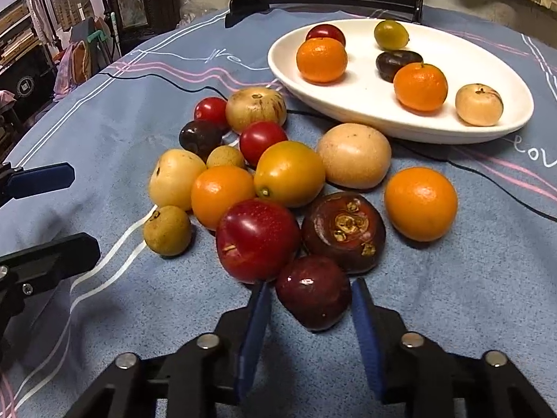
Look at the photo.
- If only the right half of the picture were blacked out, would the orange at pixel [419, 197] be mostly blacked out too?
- Yes
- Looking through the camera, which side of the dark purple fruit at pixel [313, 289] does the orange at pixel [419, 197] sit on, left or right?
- Right
